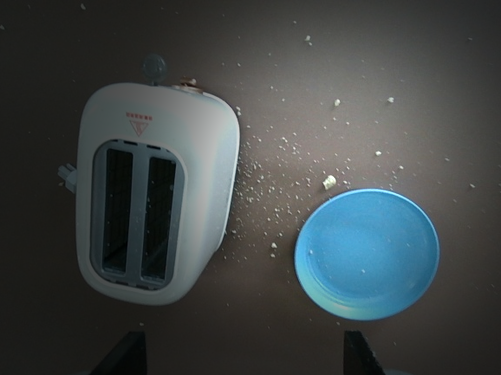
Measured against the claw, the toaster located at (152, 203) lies left.
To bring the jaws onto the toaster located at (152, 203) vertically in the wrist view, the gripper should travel 2.2 inches up.
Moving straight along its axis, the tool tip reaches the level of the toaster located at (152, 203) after 6.7 inches.
